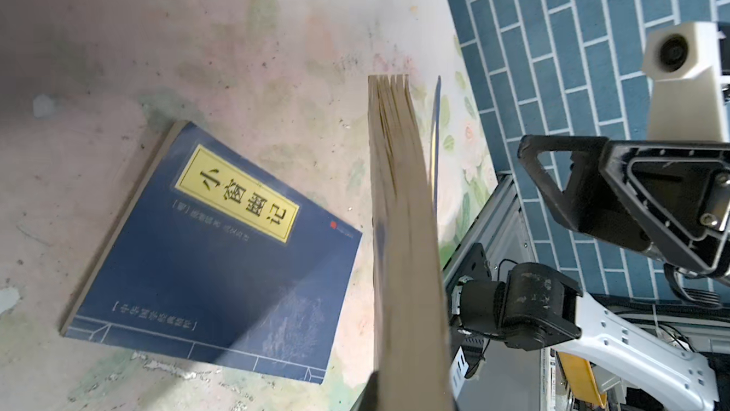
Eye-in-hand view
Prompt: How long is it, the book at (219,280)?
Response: Around 18.5 cm.

